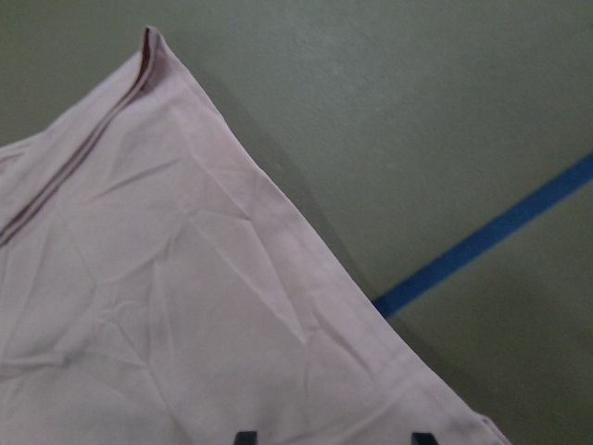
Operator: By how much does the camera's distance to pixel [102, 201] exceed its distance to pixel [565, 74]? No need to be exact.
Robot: About 5 cm
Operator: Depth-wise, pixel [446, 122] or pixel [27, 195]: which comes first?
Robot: Pixel [446, 122]
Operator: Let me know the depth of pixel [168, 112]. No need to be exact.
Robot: About 25 cm
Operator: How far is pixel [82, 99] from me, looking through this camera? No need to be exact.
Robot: About 27 cm
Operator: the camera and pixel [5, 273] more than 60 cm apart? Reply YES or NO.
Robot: NO
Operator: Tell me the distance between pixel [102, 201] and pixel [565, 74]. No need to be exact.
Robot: About 25 cm
